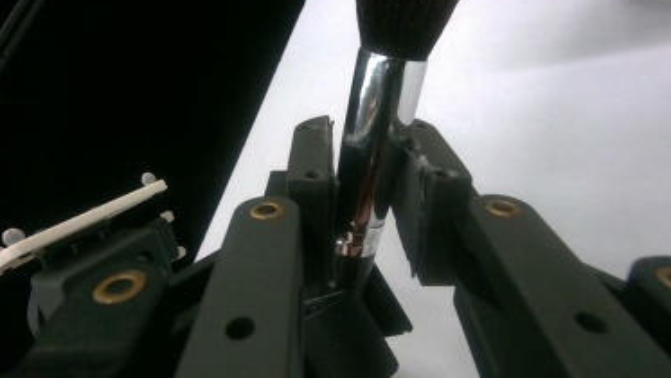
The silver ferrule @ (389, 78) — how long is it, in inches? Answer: 1.8in
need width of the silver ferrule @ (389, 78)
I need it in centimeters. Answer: 1.3cm
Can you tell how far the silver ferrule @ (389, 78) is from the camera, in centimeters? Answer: 8.6cm
